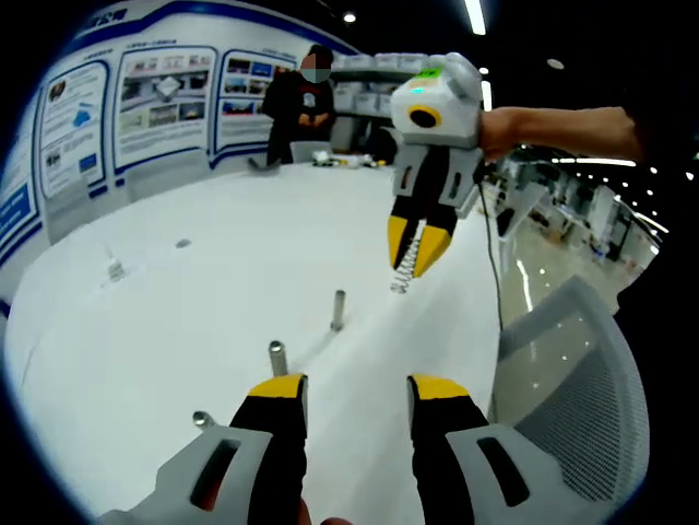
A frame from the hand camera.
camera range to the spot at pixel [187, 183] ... 32 inches
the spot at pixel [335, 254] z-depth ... 18 inches
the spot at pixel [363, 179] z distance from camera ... 43 inches
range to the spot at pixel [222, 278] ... 13 inches
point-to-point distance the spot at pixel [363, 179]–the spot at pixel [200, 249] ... 35 inches
